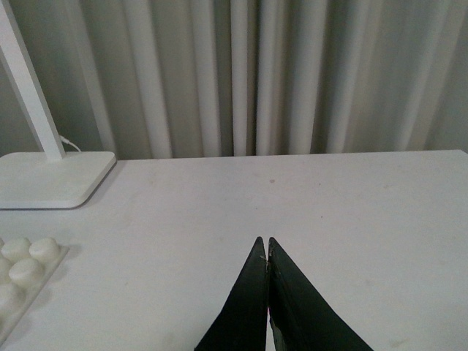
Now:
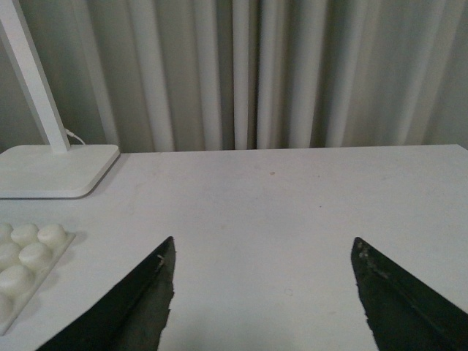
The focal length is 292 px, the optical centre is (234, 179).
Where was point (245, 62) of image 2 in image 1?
[244, 67]
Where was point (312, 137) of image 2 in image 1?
[313, 142]
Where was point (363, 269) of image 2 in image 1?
on the gripper
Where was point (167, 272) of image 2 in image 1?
on the gripper
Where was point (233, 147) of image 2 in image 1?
[232, 153]
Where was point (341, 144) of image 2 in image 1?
[343, 149]
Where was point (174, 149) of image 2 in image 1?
[172, 155]
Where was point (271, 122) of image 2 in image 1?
[271, 127]
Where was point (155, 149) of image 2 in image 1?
[152, 155]
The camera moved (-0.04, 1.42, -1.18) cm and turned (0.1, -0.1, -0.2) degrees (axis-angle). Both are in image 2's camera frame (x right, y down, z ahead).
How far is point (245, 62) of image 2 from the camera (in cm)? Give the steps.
Same point in image 1: (244, 67)
Lens distortion: small
Without the rotation = (244, 67) rotated by (-0.1, 0.1, 0.2) degrees = (245, 68)
Parallax in y = 68 - 62 = 6 px, too small to triangulate
Depth: about 50.5 cm
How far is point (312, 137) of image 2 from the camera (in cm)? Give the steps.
Same point in image 1: (313, 142)
Lens distortion: small
Without the rotation = (313, 142) rotated by (-0.1, 0.1, 0.2) degrees = (314, 143)
Parallax in y = 143 - 137 = 6 px, too small to triangulate
Depth: about 60.8 cm
